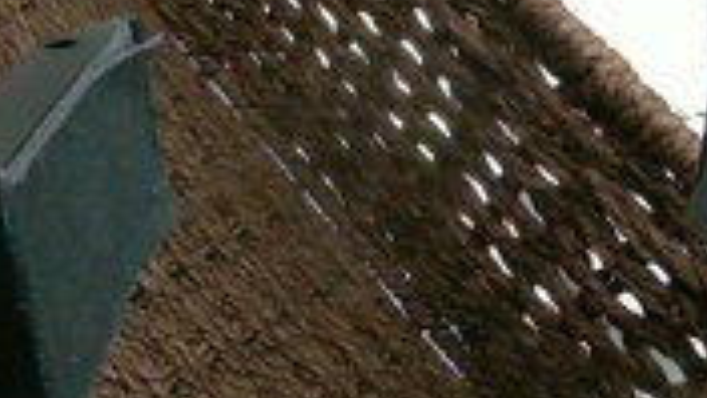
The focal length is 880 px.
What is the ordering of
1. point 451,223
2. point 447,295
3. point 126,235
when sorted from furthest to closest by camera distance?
point 447,295
point 451,223
point 126,235

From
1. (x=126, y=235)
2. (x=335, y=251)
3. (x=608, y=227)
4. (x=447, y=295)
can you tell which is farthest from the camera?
(x=335, y=251)

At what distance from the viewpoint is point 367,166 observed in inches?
8.82

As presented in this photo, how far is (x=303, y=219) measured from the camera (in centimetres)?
25.2

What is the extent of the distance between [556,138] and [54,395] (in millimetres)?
103

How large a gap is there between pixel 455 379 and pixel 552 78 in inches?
4.29

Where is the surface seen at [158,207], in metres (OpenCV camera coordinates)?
(-0.025, 0.001, 0.114)

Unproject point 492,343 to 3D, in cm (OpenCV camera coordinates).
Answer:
(3.4, 3.6, 21.7)

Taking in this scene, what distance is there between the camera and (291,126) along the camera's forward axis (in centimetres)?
24.9

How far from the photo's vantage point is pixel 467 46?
16.5 centimetres

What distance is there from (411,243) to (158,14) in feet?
0.38

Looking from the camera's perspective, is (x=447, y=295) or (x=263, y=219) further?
(x=263, y=219)

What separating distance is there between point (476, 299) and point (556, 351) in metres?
0.03

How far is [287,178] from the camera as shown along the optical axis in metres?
0.26

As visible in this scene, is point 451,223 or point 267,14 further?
point 267,14

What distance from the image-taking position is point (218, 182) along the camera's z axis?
0.831 ft

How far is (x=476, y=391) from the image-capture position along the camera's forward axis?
234mm

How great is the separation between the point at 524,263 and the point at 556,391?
3.6cm

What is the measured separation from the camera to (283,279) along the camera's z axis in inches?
9.52

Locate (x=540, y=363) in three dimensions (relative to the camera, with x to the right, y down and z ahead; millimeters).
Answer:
(43, 38, 201)

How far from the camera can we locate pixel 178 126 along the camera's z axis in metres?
0.26

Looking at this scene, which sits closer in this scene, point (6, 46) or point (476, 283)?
point (476, 283)

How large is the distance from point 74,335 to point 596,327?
0.380 ft
